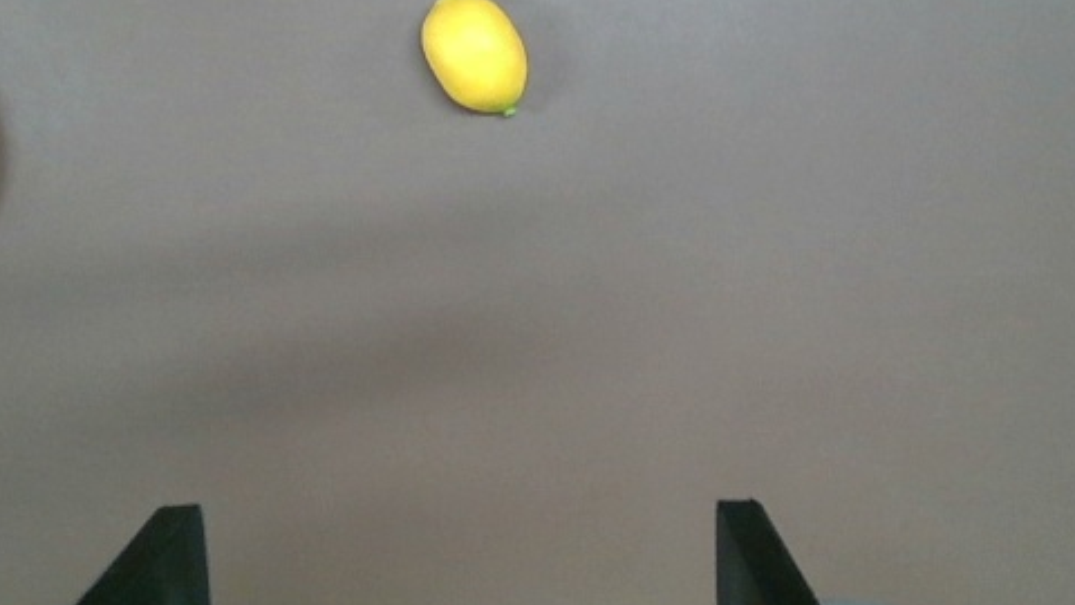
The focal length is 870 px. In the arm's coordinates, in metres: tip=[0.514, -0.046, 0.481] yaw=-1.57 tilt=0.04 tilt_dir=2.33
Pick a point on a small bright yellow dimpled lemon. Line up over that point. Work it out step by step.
Small bright yellow dimpled lemon: pixel (473, 43)
Spot straight below the gripper: (518, 185)
Gap right in the image: about -0.027 m
Gap up in the image: about 0.102 m
Image right, in the arm's axes = (cos(yaw), sin(yaw)) = (cos(-1.57), sin(-1.57)) = (0.001, -1.000)
Image up, in the arm's axes = (-sin(yaw), cos(yaw)) = (1.000, 0.001)
Move = gap right * image right + gap up * image up = -0.027 * (0.001, -1.000) + 0.102 * (1.000, 0.001) = (0.102, 0.027) m
Target = tip + move = (0.514, -0.046) + (0.102, 0.027) = (0.616, -0.019) m
Distance to move = sqrt(0.102^2 + 0.027^2) = 0.106 m
Lined up to begin with (within 0.02 m)? 0.106 >= 0.02, so no
